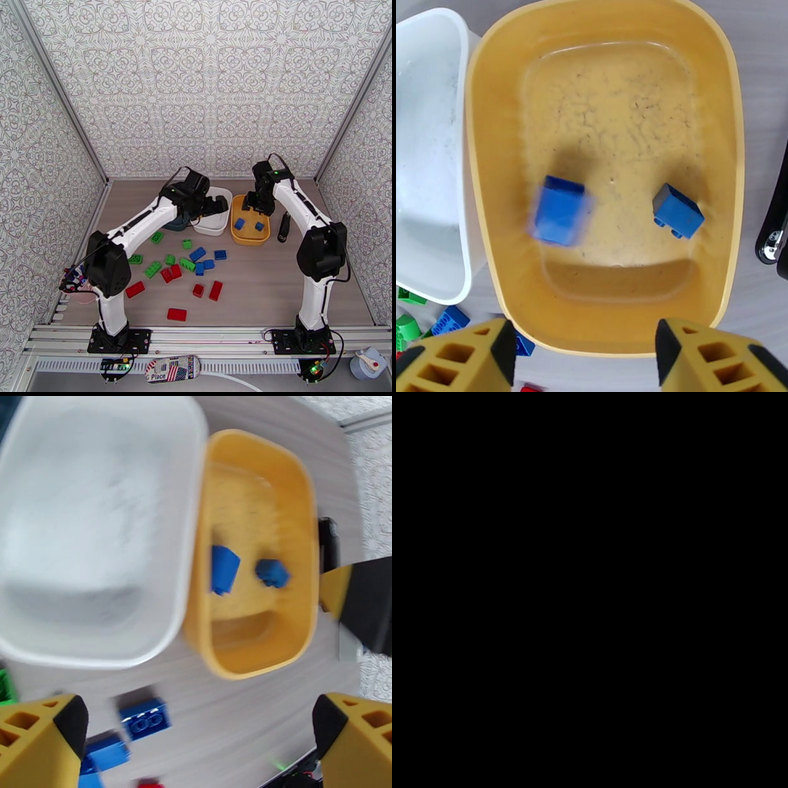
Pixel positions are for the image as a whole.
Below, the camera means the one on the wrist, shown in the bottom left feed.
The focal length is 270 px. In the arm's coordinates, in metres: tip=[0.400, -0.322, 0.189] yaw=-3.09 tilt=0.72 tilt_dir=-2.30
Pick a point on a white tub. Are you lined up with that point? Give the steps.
White tub: at (87, 524)
Where the gripper would land if lowered vertically: (110, 655)
Gap right in the picture ~ -0.010 m
Gap up in the picture ~ 0.107 m
Picture right, in the arm's axes = (cos(yaw), sin(yaw)) = (cos(-3.09), sin(-3.09)) = (-0.999, -0.052)
Picture up, in the arm's axes = (-sin(yaw), cos(yaw)) = (0.052, -0.999)
Move = gap right * picture right + gap up * picture up = -0.010 * (-0.999, -0.052) + 0.107 * (0.052, -0.999) = (0.016, -0.106) m
Target = tip + move = (0.400, -0.322) + (0.016, -0.106) = (0.416, -0.428) m
Distance to move = sqrt(0.016**2 + (-0.106)**2) = 0.107 m
Lined up (within 0.02 m)? 0.107 >= 0.02, so no
